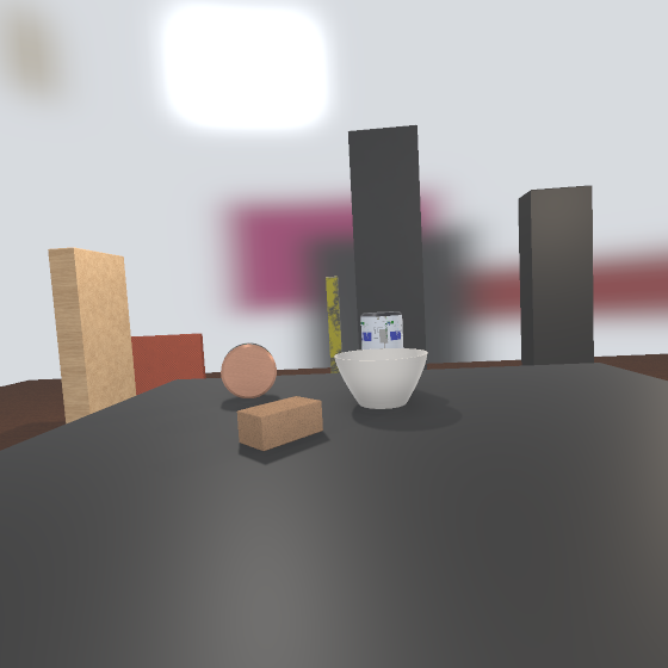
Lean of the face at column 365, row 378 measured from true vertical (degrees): 23
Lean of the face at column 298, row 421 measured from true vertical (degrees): 0
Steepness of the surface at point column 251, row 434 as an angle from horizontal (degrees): 90
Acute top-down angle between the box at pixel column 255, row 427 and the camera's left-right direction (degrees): 45
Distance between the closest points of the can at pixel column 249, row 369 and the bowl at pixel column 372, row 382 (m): 0.114
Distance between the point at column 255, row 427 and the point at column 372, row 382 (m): 0.170
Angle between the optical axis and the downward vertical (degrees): 86
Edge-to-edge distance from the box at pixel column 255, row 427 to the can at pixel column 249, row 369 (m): 0.166
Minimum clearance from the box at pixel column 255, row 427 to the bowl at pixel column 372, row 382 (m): 0.079
